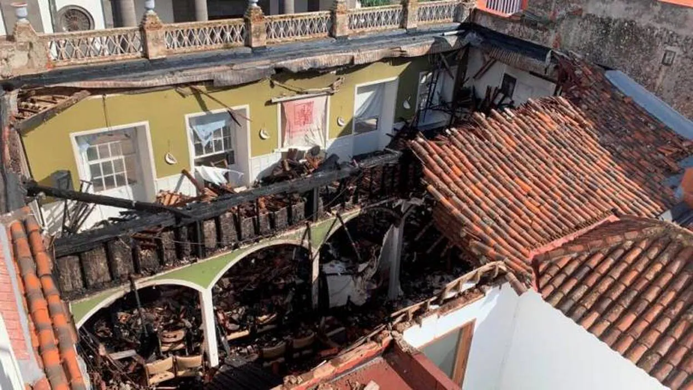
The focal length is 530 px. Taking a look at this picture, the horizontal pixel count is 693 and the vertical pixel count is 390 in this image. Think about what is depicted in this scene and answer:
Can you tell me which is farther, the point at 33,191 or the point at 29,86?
the point at 29,86

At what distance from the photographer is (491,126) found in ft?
42.7

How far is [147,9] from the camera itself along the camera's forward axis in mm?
14695

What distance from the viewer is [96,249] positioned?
10.4m

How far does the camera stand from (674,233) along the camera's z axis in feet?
30.0

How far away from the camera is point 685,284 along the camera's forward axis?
28.4 feet

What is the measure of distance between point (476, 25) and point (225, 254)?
1397cm

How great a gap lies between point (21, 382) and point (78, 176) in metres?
11.3

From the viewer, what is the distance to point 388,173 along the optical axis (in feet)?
46.2

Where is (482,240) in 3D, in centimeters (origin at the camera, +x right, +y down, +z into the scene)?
(260, 86, 1016)

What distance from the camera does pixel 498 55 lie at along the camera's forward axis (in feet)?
64.3

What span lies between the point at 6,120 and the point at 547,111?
1293 cm

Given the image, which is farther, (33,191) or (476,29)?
(476,29)

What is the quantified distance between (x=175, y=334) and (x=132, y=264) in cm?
429

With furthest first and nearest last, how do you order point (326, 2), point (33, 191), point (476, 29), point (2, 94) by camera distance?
point (326, 2) > point (476, 29) > point (2, 94) > point (33, 191)

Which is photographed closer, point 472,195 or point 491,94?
point 472,195

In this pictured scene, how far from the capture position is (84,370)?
8094 millimetres

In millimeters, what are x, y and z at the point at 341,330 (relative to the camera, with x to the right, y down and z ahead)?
(-135, 3889, 15250)

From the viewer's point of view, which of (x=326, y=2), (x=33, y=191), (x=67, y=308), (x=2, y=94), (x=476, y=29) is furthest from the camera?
(x=326, y=2)

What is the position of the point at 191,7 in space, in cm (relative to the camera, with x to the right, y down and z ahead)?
(-627, -760, 2158)

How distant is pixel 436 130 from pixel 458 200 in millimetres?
11540

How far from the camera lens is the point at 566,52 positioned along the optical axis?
17672mm

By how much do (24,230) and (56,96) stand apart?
25.5 ft
